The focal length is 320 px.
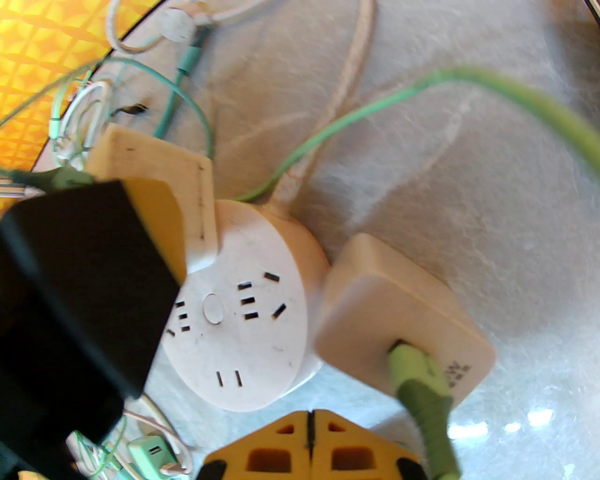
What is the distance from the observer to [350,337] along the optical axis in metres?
0.085

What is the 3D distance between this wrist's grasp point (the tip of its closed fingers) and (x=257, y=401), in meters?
0.041

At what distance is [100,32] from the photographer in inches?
9.71

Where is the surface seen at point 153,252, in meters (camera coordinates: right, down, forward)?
(-0.040, -0.001, 0.077)

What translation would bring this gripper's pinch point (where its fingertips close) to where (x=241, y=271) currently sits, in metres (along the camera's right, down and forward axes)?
(-0.027, -0.043, 0.034)

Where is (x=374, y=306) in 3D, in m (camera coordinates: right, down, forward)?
(0.019, 0.013, 0.083)

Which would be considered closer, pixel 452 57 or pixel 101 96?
pixel 452 57

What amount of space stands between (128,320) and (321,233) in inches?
3.81

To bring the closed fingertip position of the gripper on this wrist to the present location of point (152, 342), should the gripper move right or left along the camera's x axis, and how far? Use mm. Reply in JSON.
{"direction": "left", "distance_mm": 42}

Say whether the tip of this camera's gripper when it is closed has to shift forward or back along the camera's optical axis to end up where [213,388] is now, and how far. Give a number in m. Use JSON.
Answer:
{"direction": "forward", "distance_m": 0.046}

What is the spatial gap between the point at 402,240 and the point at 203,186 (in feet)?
0.281

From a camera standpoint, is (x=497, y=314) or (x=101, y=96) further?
(x=101, y=96)

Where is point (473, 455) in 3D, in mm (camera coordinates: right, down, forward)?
(82, 96, 111)

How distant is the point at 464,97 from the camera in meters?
0.111

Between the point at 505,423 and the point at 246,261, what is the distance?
138mm

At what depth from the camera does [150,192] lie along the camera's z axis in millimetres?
79

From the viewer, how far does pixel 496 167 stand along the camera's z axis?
108 mm

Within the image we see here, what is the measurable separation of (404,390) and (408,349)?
0.048 ft

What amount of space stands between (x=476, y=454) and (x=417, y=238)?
0.363ft

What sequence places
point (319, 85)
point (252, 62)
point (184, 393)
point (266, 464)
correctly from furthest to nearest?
point (184, 393) → point (252, 62) → point (319, 85) → point (266, 464)

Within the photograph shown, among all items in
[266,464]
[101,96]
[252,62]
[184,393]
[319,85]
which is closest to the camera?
[266,464]

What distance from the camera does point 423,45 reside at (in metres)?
0.117

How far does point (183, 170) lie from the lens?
11.3 centimetres

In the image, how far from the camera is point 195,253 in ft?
0.378

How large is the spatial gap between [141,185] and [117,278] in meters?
0.026

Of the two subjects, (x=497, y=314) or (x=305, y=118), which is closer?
(x=497, y=314)

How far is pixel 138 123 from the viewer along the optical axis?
22.1 centimetres
